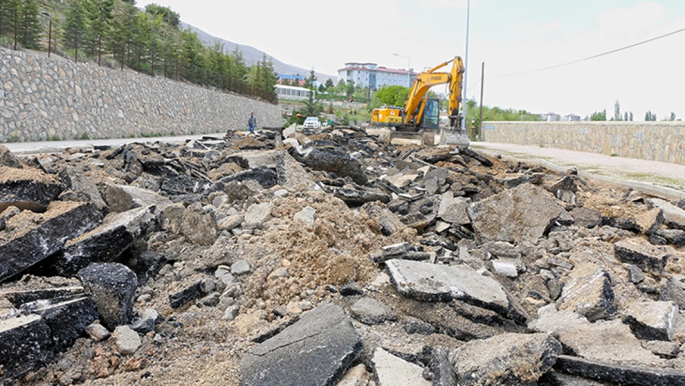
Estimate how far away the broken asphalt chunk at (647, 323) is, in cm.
314.3
